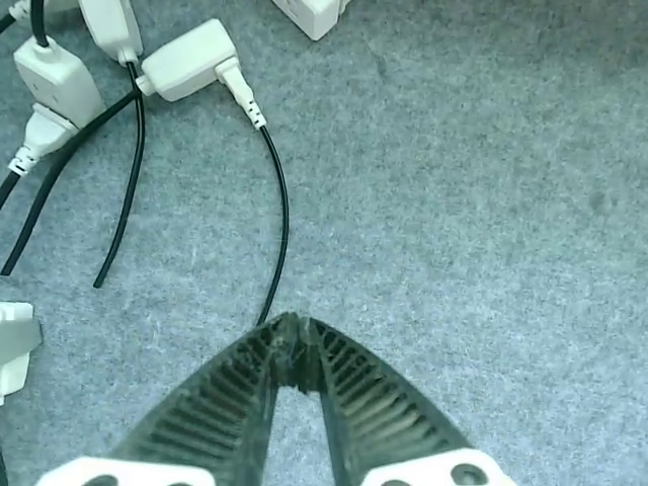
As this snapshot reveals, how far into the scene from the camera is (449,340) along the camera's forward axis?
0.917ft

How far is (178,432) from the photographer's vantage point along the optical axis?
0.085 m

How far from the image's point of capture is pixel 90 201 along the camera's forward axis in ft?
0.874

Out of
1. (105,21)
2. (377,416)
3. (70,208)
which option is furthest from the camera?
(70,208)

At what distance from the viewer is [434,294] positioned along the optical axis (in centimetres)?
28.0

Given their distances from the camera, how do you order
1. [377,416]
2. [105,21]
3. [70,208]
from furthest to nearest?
[70,208]
[105,21]
[377,416]

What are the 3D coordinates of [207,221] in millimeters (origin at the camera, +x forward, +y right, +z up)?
(271, -75, 13)

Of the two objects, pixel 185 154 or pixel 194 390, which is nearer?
pixel 194 390

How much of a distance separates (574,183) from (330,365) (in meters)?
0.246

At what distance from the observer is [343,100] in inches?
11.01

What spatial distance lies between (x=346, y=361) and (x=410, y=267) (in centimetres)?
17.6

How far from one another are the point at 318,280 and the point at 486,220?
0.364 feet

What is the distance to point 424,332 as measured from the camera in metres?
0.279

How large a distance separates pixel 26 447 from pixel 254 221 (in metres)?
0.184

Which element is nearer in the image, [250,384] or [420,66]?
[250,384]

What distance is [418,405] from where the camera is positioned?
0.094 metres

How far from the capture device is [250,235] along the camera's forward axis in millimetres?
273

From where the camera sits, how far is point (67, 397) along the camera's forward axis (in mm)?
263

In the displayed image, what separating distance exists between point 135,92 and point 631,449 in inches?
14.40

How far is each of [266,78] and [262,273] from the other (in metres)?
0.118

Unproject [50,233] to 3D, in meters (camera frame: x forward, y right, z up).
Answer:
(0.264, -0.164, 0.006)

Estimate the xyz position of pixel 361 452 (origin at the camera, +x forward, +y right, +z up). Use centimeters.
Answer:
(8.2, 0.5, -3.7)

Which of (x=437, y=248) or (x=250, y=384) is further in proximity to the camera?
(x=437, y=248)
